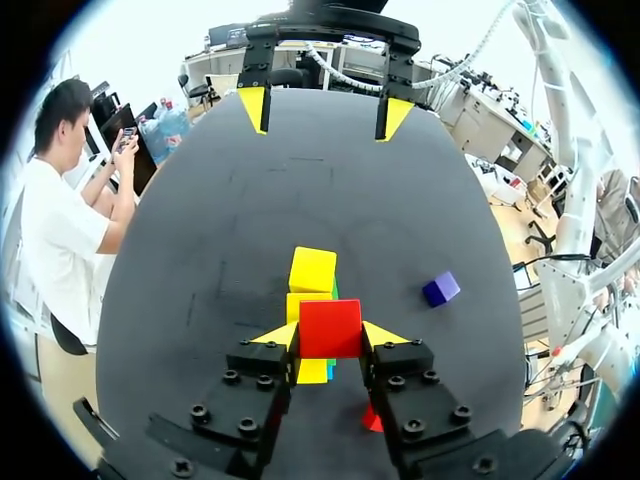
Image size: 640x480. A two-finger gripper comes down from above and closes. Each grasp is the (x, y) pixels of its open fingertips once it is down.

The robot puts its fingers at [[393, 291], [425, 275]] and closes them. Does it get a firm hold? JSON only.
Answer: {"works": false, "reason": "finger_hits_object"}

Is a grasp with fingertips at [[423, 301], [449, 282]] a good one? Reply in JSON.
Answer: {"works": true}

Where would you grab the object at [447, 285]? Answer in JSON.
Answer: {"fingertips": [[424, 271], [448, 312]]}

